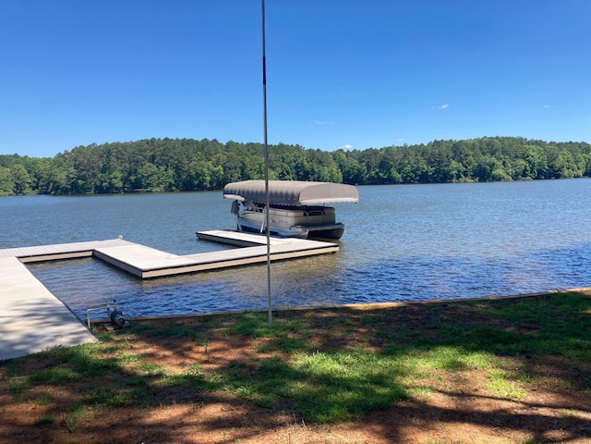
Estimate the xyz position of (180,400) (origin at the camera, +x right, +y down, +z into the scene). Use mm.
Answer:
(-1263, 1953, 4758)

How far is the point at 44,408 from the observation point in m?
4.61

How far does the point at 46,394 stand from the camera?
195 inches

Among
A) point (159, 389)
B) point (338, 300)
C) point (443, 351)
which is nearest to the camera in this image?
point (159, 389)

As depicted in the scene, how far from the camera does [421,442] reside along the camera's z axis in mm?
3801

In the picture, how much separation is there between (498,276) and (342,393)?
12.1 metres

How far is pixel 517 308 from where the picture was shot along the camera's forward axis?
28.3 feet

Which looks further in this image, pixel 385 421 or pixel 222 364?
pixel 222 364

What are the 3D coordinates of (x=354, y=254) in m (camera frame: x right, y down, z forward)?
(2.70, 1.51, 19.97)

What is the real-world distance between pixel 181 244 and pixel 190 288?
11775 mm

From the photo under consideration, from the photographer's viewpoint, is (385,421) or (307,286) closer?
(385,421)

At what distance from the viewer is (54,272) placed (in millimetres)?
17578

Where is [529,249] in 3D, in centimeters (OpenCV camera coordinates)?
(1105, 129, 2044)

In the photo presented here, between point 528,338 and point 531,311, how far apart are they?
2054 millimetres

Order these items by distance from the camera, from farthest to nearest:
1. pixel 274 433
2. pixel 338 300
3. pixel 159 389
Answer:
1. pixel 338 300
2. pixel 159 389
3. pixel 274 433

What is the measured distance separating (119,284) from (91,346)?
28.5 feet

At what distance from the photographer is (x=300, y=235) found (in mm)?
23359

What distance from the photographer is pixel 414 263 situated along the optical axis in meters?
17.5

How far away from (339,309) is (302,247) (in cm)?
1034

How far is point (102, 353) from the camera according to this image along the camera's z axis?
6.46 metres

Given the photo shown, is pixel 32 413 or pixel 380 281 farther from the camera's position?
pixel 380 281

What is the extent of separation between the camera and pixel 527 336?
6.64 m

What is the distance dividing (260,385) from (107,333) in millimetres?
4078
